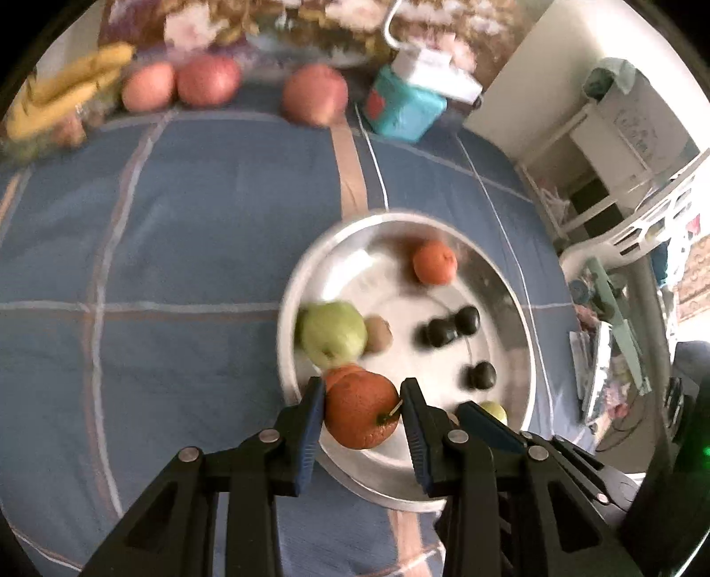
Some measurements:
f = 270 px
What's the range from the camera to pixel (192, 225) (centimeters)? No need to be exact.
17 centimeters
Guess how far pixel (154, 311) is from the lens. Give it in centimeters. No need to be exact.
14 centimeters
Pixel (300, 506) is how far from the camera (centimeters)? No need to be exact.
14 centimeters
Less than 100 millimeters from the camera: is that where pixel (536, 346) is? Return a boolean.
False
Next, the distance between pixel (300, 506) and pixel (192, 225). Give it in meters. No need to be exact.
0.21 meters
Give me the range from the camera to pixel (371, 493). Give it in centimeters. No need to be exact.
13 centimeters
